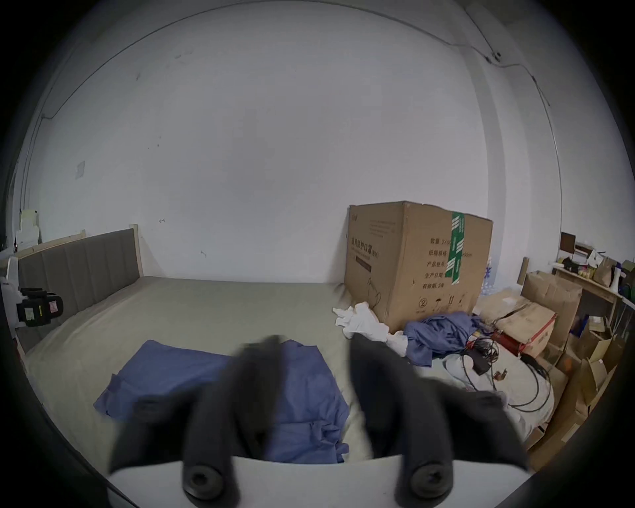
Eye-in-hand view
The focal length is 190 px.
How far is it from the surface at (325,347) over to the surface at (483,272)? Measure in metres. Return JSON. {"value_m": 0.785}
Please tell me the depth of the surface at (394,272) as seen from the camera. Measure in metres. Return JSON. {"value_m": 0.612}
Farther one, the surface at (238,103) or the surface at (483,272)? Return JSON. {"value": "surface at (238,103)"}
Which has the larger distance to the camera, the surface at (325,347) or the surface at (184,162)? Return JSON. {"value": "surface at (184,162)"}
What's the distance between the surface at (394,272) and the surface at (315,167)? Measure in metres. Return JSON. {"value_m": 0.784}
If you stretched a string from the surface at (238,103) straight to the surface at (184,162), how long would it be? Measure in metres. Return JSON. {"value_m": 0.530}
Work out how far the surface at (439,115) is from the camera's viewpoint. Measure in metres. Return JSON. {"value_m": 1.030}
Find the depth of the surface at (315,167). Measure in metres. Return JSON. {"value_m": 1.057}
